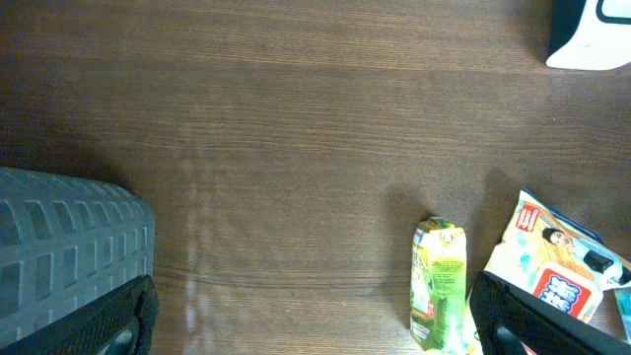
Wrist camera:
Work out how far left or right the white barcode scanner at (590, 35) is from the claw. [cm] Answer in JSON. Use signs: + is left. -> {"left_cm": -28.8}
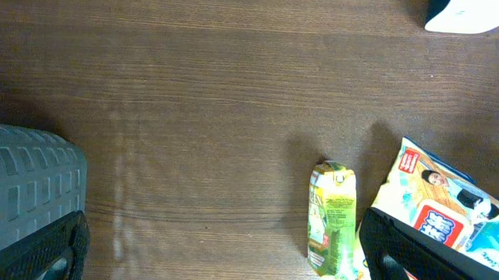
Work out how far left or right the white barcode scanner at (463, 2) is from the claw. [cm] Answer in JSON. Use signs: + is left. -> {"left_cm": -28.8}
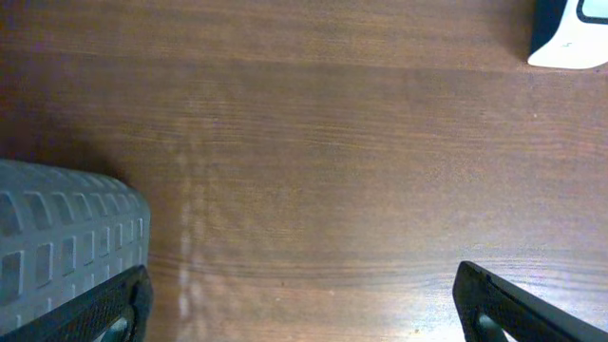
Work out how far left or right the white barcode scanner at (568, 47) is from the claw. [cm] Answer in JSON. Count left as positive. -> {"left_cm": -29.6}
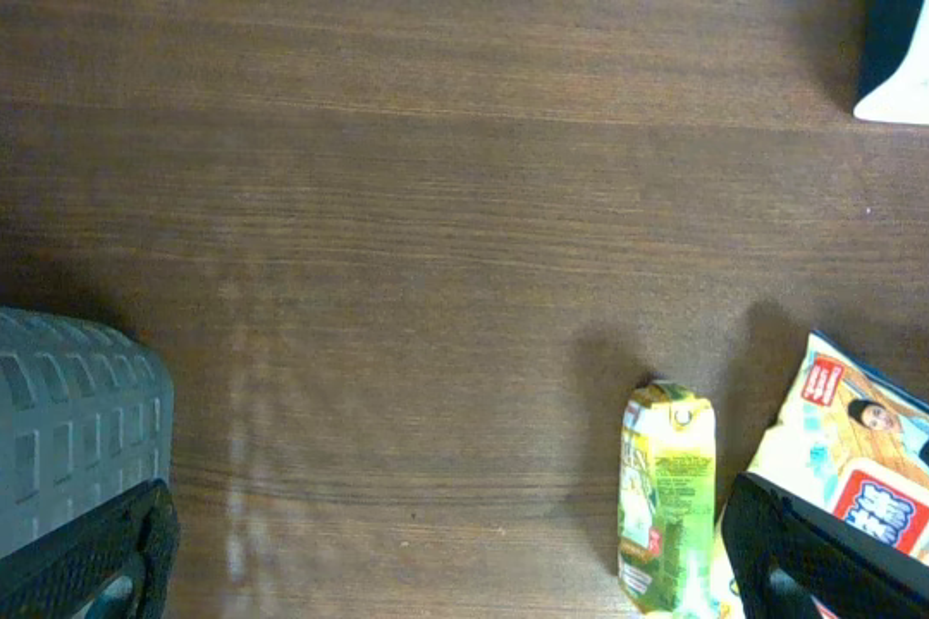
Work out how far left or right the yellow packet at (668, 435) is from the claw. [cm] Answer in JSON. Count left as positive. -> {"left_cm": -12.8}
